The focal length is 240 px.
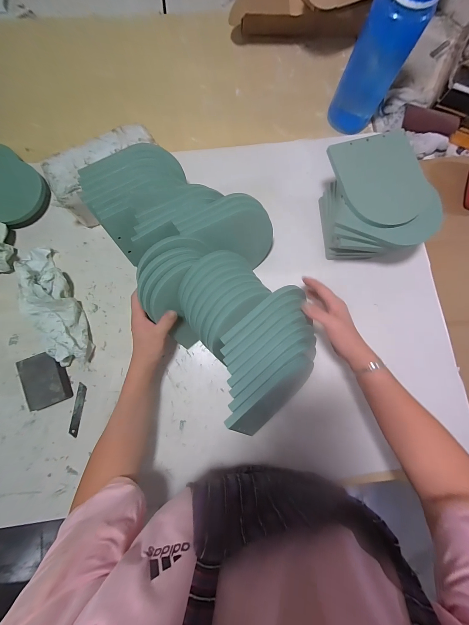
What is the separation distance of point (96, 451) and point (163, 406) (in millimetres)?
136

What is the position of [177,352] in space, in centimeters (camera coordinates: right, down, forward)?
(-11.8, 8.3, 49.1)

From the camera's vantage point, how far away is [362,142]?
427 millimetres

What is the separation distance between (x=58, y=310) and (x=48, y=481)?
1.067ft

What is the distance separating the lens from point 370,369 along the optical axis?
0.348m

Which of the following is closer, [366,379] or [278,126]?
[366,379]

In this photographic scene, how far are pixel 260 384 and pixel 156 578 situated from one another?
22.6 centimetres

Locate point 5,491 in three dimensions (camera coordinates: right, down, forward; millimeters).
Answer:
(-429, 336, 443)

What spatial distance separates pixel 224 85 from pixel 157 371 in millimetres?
727

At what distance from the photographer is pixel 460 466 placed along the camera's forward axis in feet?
0.941

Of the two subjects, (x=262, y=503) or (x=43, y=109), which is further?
(x=43, y=109)

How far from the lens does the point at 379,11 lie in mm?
406

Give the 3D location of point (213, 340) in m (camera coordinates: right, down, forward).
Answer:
(-0.033, 0.043, 0.369)

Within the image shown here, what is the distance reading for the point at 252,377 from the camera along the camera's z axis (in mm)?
365

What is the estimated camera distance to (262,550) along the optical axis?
0.205 m

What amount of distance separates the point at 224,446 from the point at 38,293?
45.0 centimetres

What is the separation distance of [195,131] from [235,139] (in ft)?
0.328

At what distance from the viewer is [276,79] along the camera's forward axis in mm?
611

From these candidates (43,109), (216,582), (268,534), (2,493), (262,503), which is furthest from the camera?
(43,109)

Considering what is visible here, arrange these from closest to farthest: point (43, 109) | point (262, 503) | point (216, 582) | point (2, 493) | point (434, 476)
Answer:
point (216, 582), point (262, 503), point (434, 476), point (2, 493), point (43, 109)

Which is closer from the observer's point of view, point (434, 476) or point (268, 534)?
point (268, 534)

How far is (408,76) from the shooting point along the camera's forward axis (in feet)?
2.100

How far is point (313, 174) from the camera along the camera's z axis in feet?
1.837
